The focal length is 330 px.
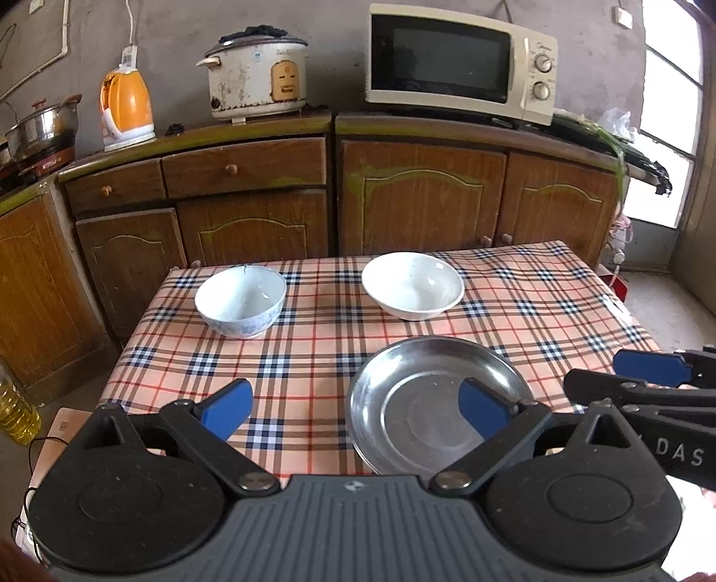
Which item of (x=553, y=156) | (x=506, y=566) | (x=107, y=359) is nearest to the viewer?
(x=506, y=566)

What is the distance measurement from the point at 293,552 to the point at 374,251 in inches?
30.30

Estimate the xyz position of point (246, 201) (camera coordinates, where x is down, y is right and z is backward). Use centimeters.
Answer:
(-23.9, -25.2, -71.1)

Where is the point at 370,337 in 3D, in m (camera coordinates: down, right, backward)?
(0.045, 0.020, -0.473)

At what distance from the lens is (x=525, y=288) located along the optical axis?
57.2 centimetres

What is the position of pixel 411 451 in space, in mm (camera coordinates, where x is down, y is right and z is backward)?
(154, 58, -328)

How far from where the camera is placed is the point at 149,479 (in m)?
0.054

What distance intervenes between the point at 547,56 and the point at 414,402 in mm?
836

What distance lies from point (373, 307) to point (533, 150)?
535 millimetres

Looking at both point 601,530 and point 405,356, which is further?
point 405,356

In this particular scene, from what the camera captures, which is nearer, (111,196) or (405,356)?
(405,356)

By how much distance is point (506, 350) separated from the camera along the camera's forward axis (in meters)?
0.450

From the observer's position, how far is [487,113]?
66.0 cm

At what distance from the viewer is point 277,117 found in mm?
684

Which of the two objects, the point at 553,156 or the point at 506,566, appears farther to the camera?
the point at 553,156

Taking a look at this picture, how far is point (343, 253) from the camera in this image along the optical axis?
2.615ft

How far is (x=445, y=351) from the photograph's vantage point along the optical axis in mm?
420

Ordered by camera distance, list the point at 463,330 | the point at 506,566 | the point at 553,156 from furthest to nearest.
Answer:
the point at 553,156 > the point at 463,330 > the point at 506,566

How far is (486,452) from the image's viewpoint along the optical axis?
0.230ft

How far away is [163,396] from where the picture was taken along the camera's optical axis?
1.201ft

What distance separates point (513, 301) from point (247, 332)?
0.435 m

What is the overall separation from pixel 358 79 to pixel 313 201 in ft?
1.903

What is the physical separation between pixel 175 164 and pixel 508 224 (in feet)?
2.617
